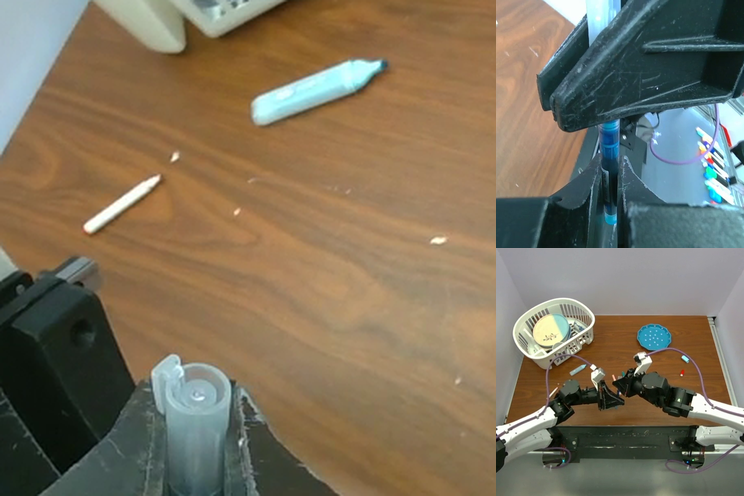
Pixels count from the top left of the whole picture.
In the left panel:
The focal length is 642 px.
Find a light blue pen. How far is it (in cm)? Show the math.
Location: (318, 91)
Edge pixels: (250, 115), (386, 64)
Size in the image = √((386 − 250)² + (115 − 64)²) = 145 px
True size ≈ 10.2 cm
Depth = focal length × true size / size in the image = 642 × 10.2 / 145 = 45.2 cm
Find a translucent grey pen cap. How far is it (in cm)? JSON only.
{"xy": [195, 423], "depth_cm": 10.9}
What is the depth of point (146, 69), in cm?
57.8
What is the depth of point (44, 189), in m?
0.606
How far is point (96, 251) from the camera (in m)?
0.544
